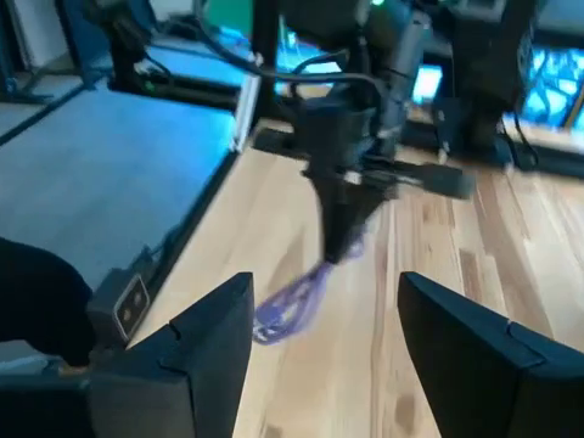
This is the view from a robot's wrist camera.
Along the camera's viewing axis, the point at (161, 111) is 235.7 centimeters out.
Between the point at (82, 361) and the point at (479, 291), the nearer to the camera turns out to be the point at (82, 361).
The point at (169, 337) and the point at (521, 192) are 64.2 centimeters apart.
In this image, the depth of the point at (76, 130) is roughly 212.0 centimeters.
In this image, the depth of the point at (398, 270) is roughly 45.0 centimeters.
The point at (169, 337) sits 6.8 centimeters from the camera.
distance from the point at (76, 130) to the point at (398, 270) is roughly 217.5 centimeters
